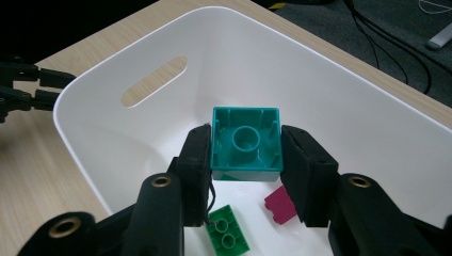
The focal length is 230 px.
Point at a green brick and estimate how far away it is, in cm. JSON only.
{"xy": [228, 240], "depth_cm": 22.7}
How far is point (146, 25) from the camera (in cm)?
45.4
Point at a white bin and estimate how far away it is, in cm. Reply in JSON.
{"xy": [252, 68], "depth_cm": 25.1}
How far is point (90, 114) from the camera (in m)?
0.201
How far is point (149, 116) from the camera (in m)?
0.265
